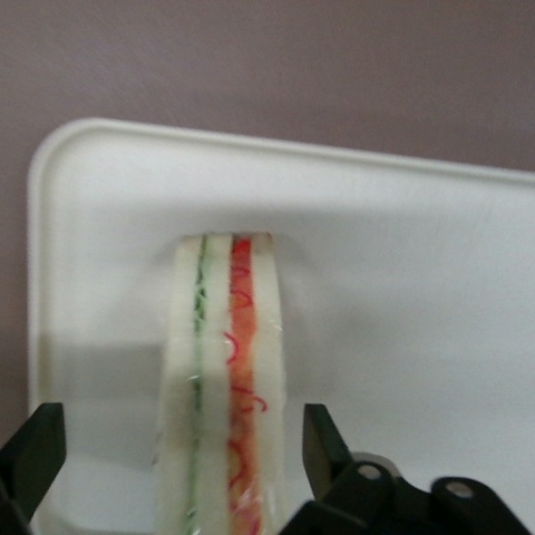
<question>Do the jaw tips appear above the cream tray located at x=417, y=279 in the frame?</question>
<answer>No</answer>
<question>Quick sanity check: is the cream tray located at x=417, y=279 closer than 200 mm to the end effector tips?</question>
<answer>Yes</answer>
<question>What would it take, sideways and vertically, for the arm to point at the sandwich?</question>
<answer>Right: 16 mm, up: 8 mm</answer>
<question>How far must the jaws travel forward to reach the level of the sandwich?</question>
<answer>24 mm</answer>
